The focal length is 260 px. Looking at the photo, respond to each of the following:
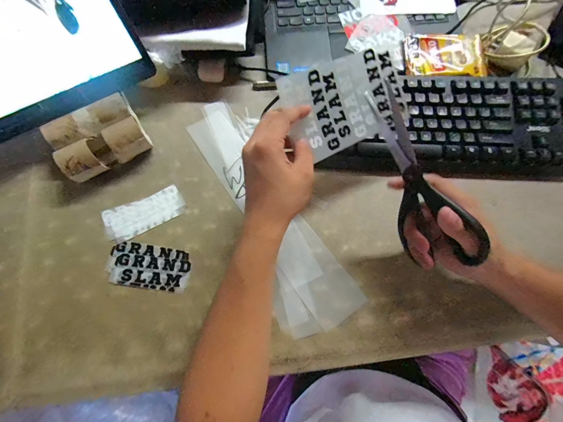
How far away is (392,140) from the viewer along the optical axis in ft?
0.83

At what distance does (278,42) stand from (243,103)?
11.6 centimetres

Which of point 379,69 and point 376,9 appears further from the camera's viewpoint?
point 376,9

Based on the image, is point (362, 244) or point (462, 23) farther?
point (462, 23)

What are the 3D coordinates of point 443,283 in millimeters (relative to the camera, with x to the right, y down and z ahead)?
(199, 89, 315)

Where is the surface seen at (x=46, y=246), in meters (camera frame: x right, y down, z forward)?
(-0.294, 0.045, 0.322)

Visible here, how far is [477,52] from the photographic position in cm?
38.6

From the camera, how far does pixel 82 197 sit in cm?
34.1

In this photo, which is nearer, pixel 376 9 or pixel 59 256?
pixel 59 256

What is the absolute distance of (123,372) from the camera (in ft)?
0.97

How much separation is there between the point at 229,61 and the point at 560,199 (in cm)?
50.4

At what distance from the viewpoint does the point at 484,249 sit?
0.23 metres

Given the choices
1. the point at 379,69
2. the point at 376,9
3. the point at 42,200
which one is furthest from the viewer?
the point at 376,9

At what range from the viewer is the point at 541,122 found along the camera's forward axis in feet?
1.15

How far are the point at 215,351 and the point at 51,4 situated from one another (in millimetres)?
391

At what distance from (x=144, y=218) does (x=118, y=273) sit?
0.239ft

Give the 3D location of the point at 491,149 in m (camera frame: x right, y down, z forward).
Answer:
(0.280, -0.081, 0.342)

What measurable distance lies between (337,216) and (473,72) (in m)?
0.29

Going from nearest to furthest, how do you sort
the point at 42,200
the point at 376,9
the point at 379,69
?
1. the point at 379,69
2. the point at 42,200
3. the point at 376,9

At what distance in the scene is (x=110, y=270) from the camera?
316 millimetres

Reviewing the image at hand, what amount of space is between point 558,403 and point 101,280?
4.735ft

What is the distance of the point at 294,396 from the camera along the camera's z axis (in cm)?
48.6

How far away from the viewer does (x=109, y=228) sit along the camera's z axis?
1.078 feet
